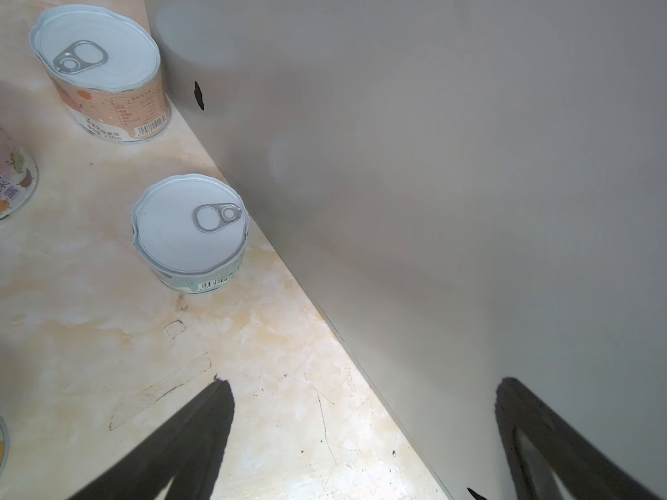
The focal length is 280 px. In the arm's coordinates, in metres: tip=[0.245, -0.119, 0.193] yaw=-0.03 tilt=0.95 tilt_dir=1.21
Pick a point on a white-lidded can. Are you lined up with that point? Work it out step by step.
White-lidded can: pixel (189, 212)
Spot straight below the gripper: (273, 382)
Error right in the image ≈ -0.082 m
Error up in the image ≈ 0.107 m
Image right, in the arm's axes = (cos(yaw), sin(yaw)) = (cos(-0.03), sin(-0.03)) = (1.000, -0.030)
Image up, in the arm's axes = (-sin(yaw), cos(yaw)) = (0.030, 1.000)
Move = error right × image right + error up × image up = -0.082 × (1.000, -0.030) + 0.107 × (0.030, 1.000) = (-0.079, 0.109) m
Goal = tip + move = (0.245, -0.119) + (-0.079, 0.109) = (0.166, -0.010) m
Length of the move = √((-0.079)² + 0.109²) = 0.135 m
Lined up (within 0.02 m)? 0.135 ≥ 0.02, so no
